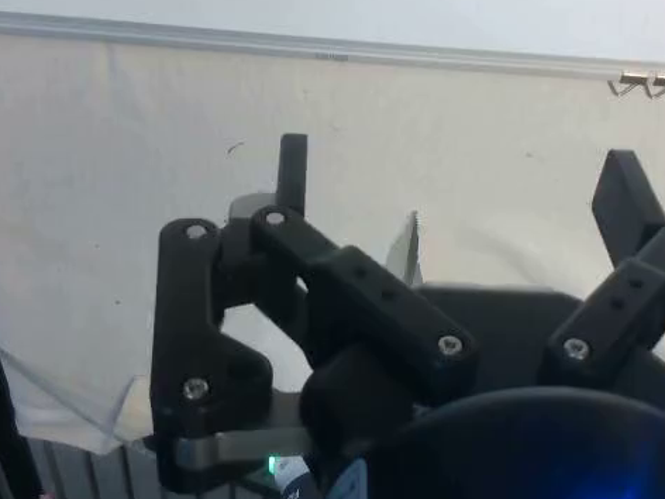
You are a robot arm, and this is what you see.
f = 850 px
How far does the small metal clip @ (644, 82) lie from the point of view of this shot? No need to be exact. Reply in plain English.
The small metal clip @ (644, 82) appears at a camera distance of 604 mm.

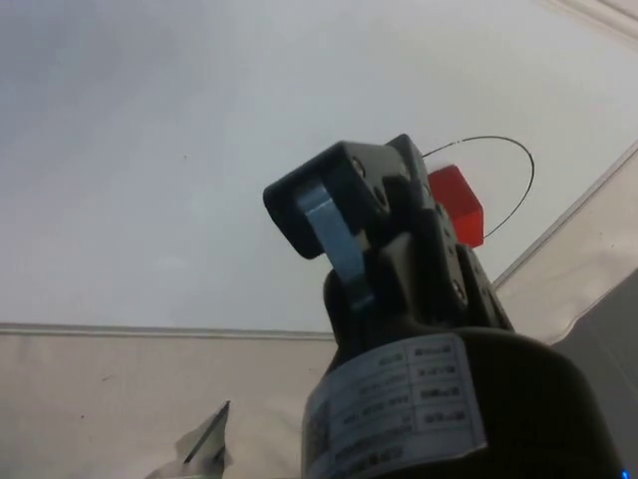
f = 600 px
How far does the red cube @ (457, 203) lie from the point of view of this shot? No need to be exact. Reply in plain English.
The red cube @ (457, 203) appears at a camera distance of 455 mm.

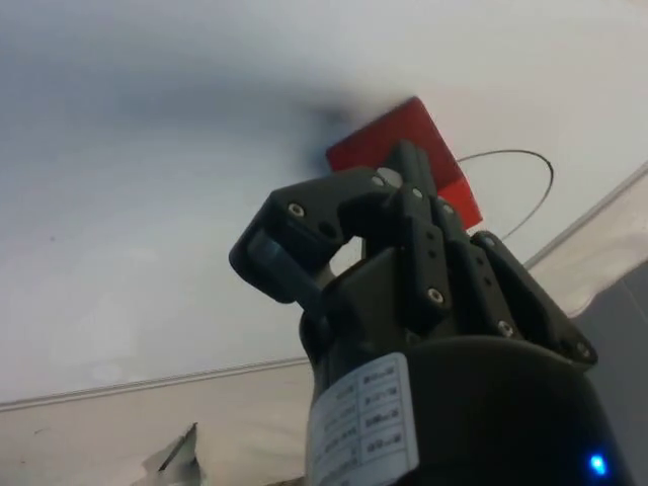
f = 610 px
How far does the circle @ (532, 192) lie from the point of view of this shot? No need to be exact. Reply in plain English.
The circle @ (532, 192) appears at a camera distance of 403 mm.

